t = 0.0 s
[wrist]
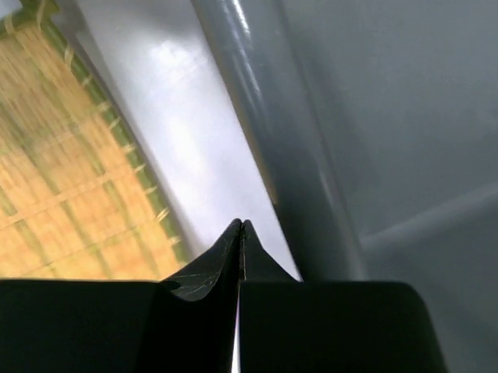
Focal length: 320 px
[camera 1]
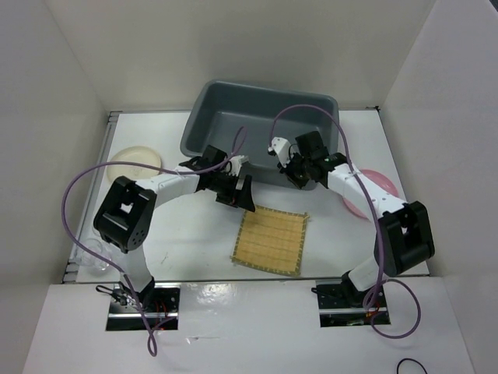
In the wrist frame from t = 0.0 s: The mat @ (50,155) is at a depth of 8.6 in.
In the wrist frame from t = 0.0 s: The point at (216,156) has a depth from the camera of 9.1 in.
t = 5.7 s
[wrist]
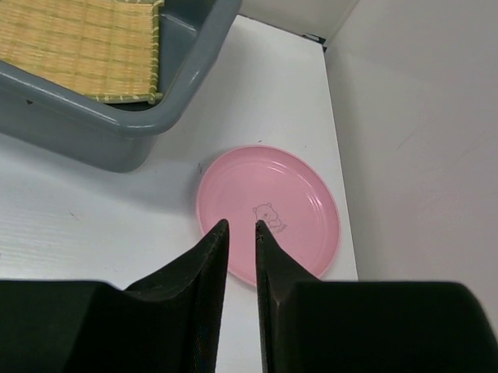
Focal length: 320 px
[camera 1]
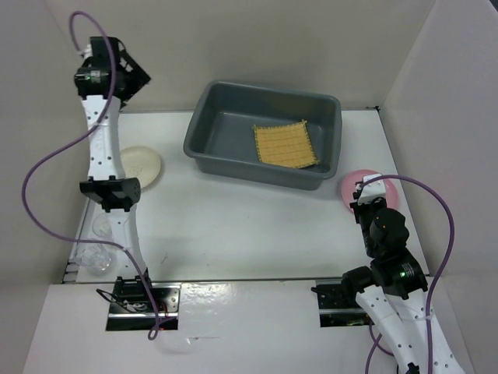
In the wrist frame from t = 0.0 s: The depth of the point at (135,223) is 9.3 in.
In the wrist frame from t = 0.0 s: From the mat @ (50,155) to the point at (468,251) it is 11.9 in.
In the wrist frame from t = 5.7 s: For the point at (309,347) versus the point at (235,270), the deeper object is the point at (235,270).
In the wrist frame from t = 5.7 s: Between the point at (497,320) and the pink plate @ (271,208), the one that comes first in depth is the point at (497,320).
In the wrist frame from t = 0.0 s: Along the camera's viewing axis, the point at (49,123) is 8.3 in out.
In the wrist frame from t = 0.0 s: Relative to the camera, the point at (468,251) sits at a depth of 9.1 in.
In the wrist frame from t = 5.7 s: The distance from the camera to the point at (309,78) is 23.7 in.
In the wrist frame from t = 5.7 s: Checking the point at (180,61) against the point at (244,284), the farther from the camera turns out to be the point at (180,61).
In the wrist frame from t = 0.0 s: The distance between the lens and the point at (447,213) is 9.9 in.
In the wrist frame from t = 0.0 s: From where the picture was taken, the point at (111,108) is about 8.4 in away.
